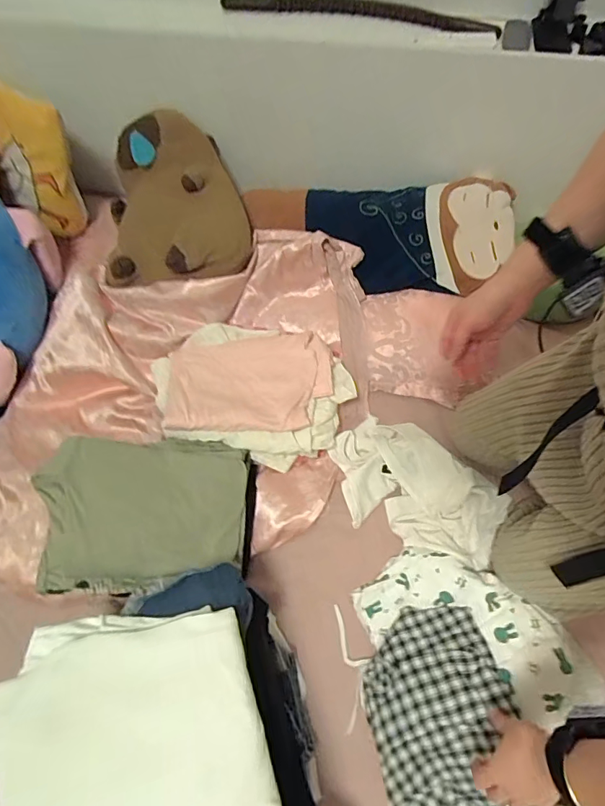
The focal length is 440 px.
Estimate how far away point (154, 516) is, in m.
0.639
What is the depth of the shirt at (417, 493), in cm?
77.2
